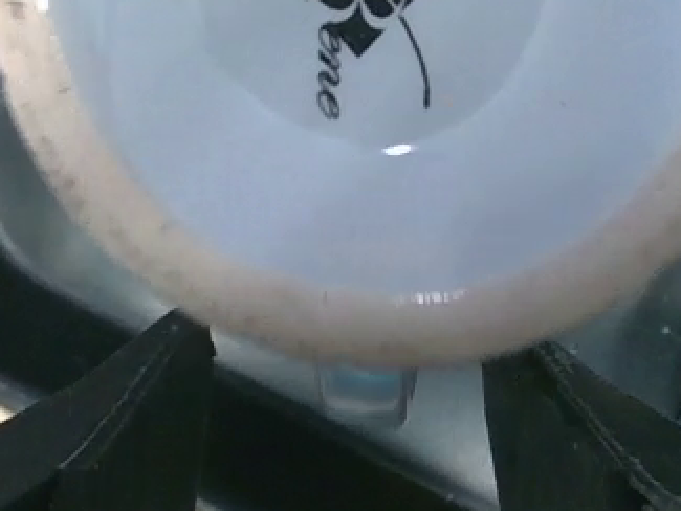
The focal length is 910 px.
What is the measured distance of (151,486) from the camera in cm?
10.3

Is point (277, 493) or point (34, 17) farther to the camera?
point (277, 493)

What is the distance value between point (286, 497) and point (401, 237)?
4.18 inches

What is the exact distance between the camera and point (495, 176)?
3.18 inches

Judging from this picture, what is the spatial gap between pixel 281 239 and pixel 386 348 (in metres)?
0.013

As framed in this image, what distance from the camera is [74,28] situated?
0.252 feet

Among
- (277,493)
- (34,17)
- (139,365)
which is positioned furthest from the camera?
(277,493)

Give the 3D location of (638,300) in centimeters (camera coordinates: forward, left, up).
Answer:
(17.1, -5.6, -0.8)

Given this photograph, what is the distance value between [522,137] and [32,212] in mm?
128

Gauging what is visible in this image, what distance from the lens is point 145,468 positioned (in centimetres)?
10.0

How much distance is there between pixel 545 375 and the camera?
0.108 meters

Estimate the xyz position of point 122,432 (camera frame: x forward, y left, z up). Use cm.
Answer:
(9.1, 2.2, -1.7)

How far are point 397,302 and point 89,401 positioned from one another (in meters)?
0.040

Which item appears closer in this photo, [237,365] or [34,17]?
[34,17]

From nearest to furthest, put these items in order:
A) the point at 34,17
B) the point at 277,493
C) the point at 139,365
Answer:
the point at 34,17 < the point at 139,365 < the point at 277,493

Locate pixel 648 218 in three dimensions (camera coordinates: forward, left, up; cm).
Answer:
(7.6, -2.6, 0.3)

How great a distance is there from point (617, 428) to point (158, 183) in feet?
0.167

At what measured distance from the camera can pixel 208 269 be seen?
0.262 ft

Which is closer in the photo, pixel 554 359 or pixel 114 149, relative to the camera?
pixel 114 149

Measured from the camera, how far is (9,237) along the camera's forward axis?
18.5 cm

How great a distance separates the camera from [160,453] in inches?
4.22

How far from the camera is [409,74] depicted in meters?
0.082

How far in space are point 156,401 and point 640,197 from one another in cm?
5.9
